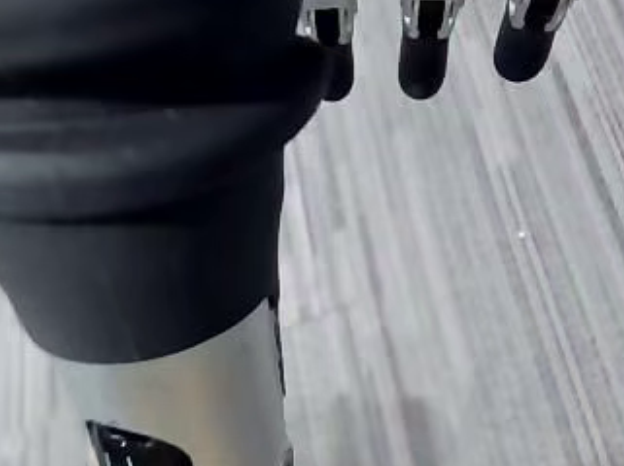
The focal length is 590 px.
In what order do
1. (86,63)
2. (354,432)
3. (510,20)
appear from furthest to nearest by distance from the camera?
(354,432), (510,20), (86,63)

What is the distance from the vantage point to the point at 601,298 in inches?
21.46

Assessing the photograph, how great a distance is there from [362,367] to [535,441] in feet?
0.710

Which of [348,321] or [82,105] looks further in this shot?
[348,321]

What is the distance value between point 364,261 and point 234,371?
668 millimetres

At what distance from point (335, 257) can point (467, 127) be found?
0.766 ft

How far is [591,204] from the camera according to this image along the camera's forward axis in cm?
56.5

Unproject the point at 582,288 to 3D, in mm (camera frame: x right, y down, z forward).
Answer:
(260, 53, 557)

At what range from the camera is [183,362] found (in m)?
0.067

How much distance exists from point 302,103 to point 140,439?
4.3 cm

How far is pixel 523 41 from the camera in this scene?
154mm

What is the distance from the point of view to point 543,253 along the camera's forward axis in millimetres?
587

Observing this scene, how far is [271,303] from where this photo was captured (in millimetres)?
74

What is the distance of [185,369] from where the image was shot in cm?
6.7

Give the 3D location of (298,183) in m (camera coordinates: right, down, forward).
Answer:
(-0.018, -0.071, 0.827)

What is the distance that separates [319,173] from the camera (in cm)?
80.6

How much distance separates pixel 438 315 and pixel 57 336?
0.616 meters

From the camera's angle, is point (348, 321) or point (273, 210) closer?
point (273, 210)

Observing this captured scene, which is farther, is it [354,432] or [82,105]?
[354,432]

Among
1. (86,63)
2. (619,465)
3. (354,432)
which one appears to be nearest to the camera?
(86,63)

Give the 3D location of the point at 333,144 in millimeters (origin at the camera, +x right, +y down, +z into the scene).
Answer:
(30, -122, 798)

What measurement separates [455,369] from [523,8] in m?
0.536

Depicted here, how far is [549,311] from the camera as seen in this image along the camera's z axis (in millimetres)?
574
